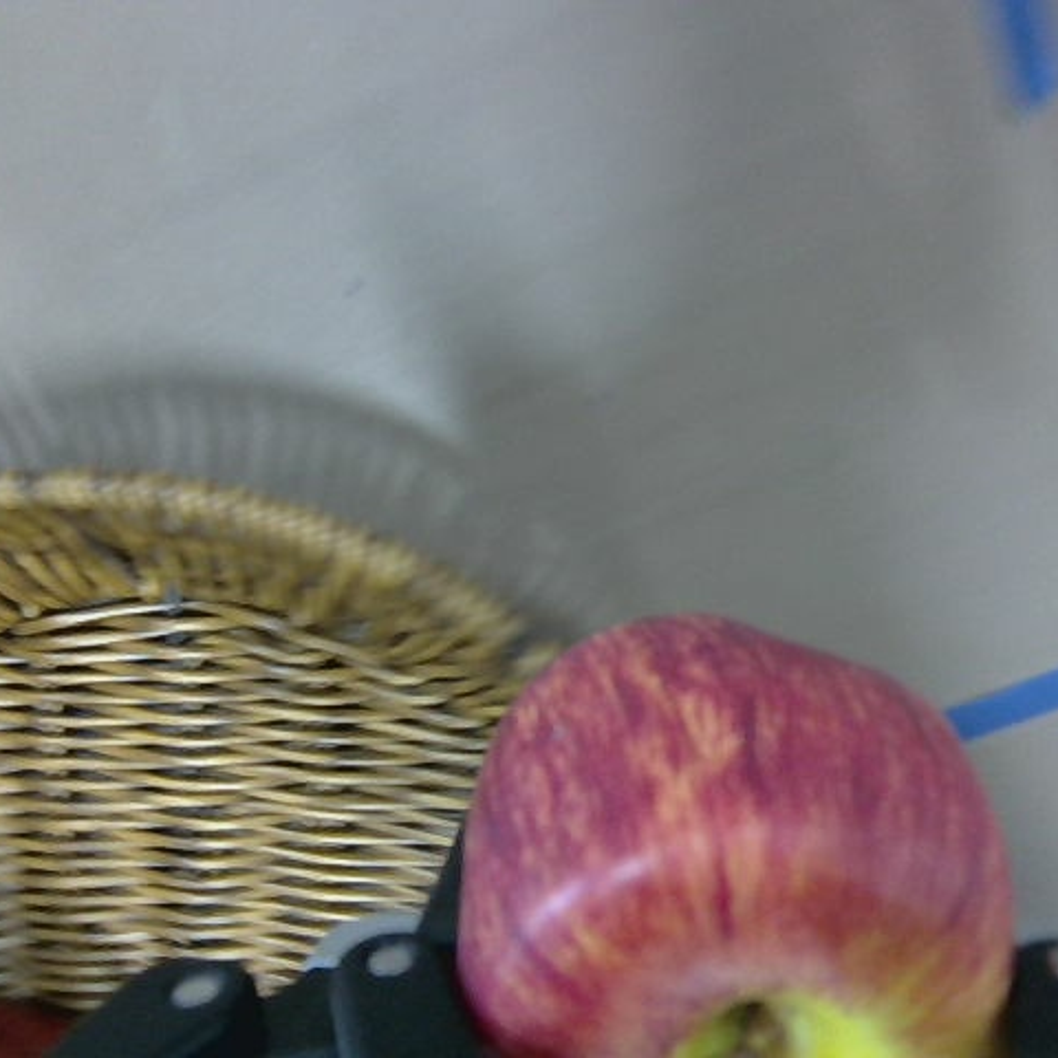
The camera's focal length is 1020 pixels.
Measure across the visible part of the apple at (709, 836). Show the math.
True size: about 5.7 cm
Opposite edges: (466, 836), (1001, 836)
Size in the image = 1001 - 466 = 535 px
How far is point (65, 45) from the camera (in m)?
0.20
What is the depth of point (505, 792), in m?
0.11
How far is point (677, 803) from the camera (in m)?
0.10
